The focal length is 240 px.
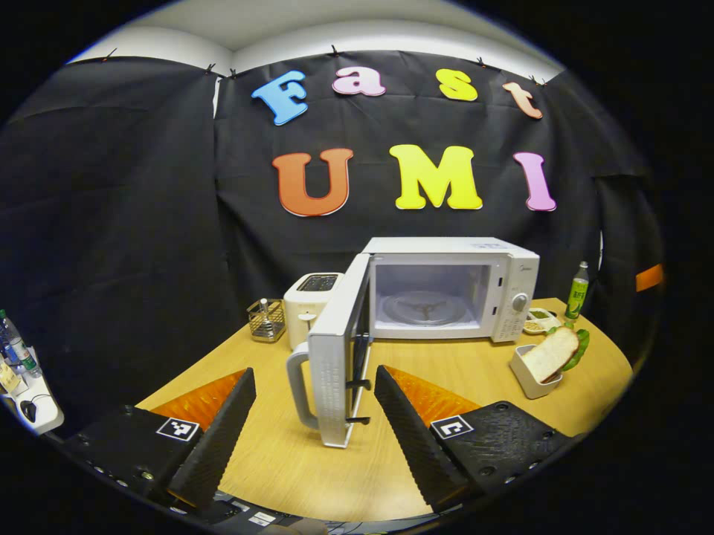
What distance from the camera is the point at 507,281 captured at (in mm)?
429

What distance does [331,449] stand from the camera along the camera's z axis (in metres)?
0.232

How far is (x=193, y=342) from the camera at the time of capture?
0.688m

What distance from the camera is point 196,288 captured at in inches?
27.79

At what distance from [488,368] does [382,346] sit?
0.812ft

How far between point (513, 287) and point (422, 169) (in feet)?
1.890

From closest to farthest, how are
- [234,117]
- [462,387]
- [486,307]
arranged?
[462,387]
[486,307]
[234,117]

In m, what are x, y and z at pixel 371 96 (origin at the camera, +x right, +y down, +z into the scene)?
(0.093, -0.762, 0.710)

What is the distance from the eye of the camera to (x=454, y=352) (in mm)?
468

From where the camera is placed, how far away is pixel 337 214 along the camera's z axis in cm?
81.2

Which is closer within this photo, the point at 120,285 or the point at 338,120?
the point at 120,285

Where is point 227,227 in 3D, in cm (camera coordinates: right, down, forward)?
(-48.4, -18.0, 79.4)

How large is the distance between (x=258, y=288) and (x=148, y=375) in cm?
59.4

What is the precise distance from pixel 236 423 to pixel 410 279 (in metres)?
0.620

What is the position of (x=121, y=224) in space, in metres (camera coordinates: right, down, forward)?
(-0.691, -0.156, 0.435)

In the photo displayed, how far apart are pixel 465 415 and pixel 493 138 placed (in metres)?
1.043

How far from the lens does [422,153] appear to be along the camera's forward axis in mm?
762

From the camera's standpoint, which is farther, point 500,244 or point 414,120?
point 414,120

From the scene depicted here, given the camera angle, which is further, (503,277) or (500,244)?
(500,244)

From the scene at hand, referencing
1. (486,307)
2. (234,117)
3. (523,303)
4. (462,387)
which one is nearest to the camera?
(462,387)

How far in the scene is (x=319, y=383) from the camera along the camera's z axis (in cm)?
18.8

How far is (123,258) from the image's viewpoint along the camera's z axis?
0.453 metres

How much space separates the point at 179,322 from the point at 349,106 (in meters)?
1.114
